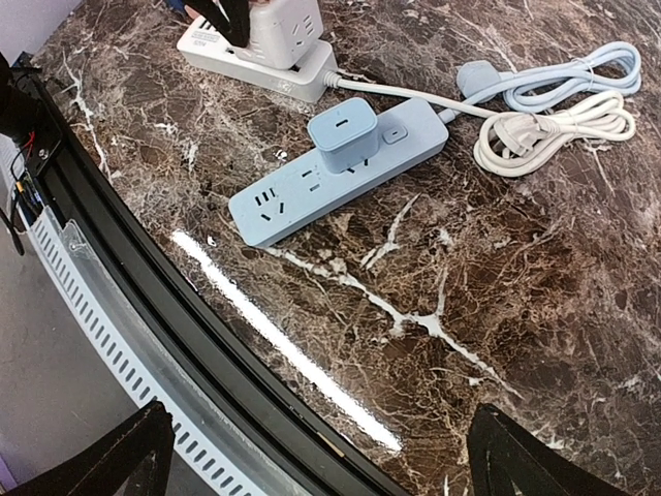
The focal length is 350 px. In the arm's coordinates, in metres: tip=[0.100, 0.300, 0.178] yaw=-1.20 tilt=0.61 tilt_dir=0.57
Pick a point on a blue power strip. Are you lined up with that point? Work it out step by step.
Blue power strip: at (302, 191)
Going straight down, the gripper lands at: (353, 349)
Error right in the image ≈ -0.035 m
Error up in the image ≈ 0.115 m
Image right, in the arm's axes = (cos(yaw), sin(yaw)) = (cos(-1.20), sin(-1.20)) = (0.362, -0.932)
Image up, in the arm's axes = (-sin(yaw), cos(yaw)) = (0.932, 0.362)
Move = error right * image right + error up * image up = -0.035 * (0.362, -0.932) + 0.115 * (0.932, 0.362) = (0.095, 0.074) m
New position = tip + move = (0.100, 0.300) + (0.095, 0.074) = (0.195, 0.374) m
Distance to move = sqrt(0.095^2 + 0.074^2) = 0.120 m
Lined up (within 0.02 m)? 0.120 >= 0.02, so no
